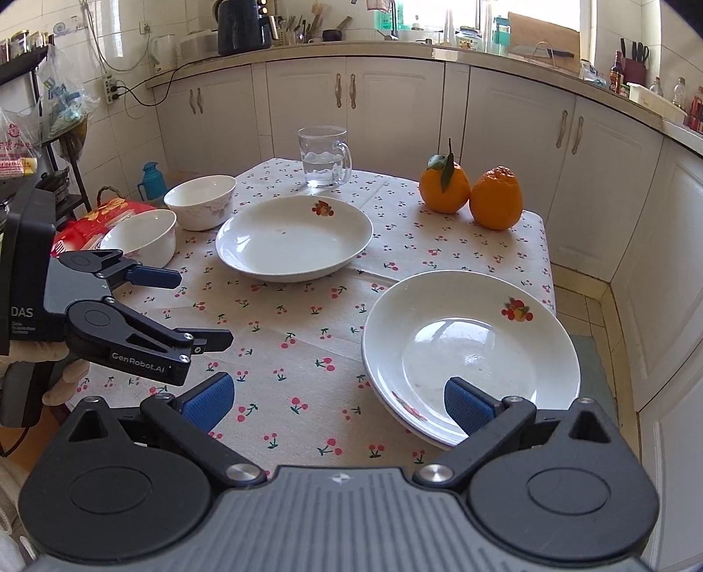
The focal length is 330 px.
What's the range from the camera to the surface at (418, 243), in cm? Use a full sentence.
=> The z-distance from the camera to the surface at (418, 243) is 40.4 cm.
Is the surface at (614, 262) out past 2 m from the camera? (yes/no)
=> no
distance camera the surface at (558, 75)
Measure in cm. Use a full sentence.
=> Seen from the camera, the surface at (558, 75) lies at a depth of 66.4 cm.
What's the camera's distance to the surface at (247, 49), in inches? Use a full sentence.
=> The distance between the lens and the surface at (247, 49) is 43.2 in.
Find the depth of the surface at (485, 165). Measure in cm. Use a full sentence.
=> In this image, the depth of the surface at (485, 165) is roughly 103.1 cm.
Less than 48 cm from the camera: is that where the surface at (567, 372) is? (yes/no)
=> yes
